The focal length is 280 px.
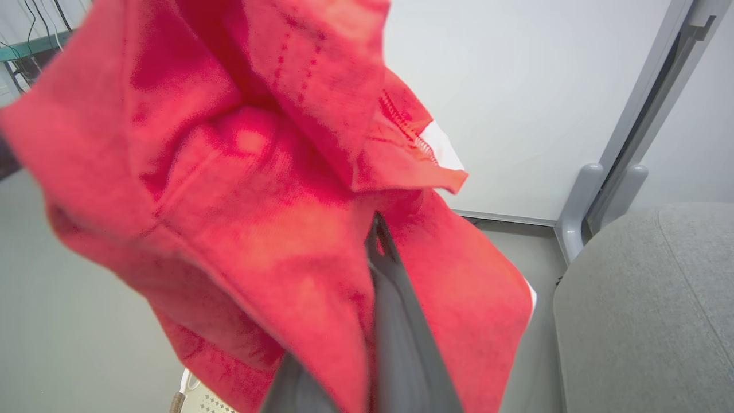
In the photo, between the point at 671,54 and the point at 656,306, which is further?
the point at 671,54

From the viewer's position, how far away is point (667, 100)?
441 millimetres

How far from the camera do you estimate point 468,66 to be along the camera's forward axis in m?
0.492

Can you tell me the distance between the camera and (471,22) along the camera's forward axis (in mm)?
449

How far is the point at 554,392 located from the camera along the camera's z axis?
45.9 cm

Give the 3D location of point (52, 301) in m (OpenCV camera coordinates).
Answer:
(-0.816, 0.255, 0.685)

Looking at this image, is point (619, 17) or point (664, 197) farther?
point (664, 197)

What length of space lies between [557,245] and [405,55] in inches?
23.09

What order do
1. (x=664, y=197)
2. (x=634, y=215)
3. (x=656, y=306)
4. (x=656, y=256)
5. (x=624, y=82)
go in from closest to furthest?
(x=656, y=306) → (x=656, y=256) → (x=634, y=215) → (x=624, y=82) → (x=664, y=197)

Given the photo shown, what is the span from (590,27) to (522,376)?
583 millimetres

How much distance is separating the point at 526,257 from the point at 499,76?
432mm

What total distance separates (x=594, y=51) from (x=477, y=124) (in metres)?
0.208

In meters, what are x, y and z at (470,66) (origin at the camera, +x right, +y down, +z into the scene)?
(0.187, -0.243, 0.491)

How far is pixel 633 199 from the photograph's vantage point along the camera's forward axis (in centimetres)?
57.0

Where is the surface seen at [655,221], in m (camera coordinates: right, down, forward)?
(0.338, 0.021, 0.310)

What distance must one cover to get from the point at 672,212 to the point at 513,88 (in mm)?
301

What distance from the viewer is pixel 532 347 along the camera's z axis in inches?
20.39

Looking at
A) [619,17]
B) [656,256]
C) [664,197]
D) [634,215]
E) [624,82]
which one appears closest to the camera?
[656,256]

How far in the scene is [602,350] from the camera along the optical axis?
0.297 meters

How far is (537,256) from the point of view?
677mm

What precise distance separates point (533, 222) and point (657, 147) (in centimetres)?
26.9

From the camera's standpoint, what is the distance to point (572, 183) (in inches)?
22.86

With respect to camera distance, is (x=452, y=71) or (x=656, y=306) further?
(x=452, y=71)
